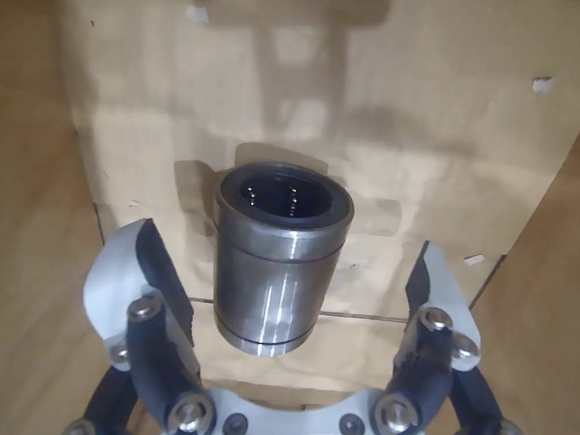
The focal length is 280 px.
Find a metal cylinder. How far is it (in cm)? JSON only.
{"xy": [281, 221], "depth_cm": 8.5}
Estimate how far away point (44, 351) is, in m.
0.112
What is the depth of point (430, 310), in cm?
9.0
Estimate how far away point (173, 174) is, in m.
0.128
